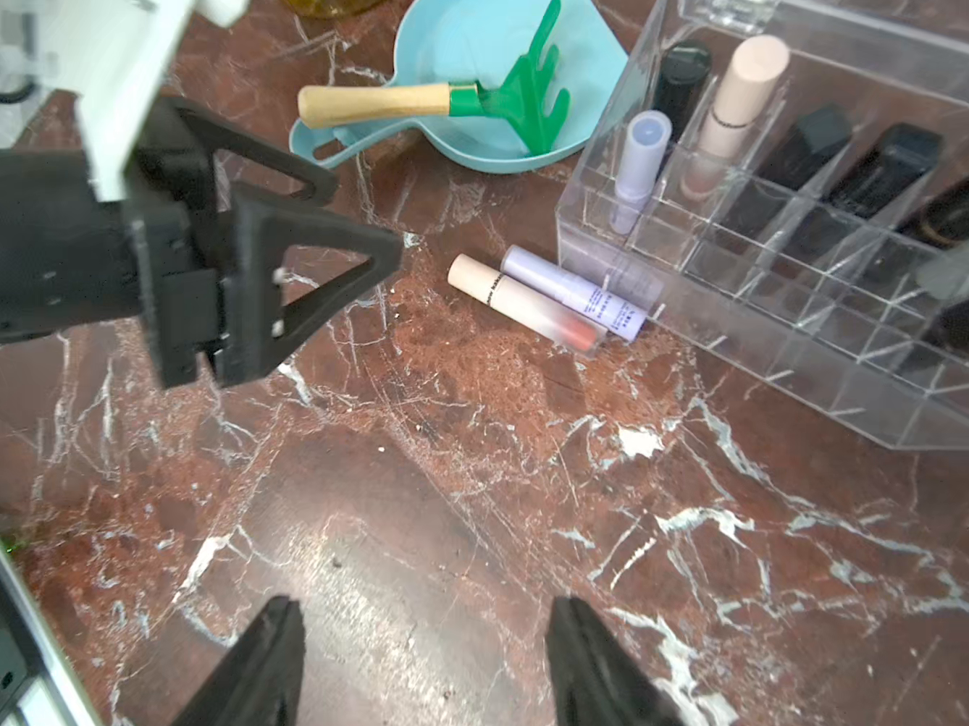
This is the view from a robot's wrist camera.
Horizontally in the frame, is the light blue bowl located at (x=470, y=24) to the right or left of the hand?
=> right
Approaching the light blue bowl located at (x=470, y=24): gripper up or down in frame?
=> up
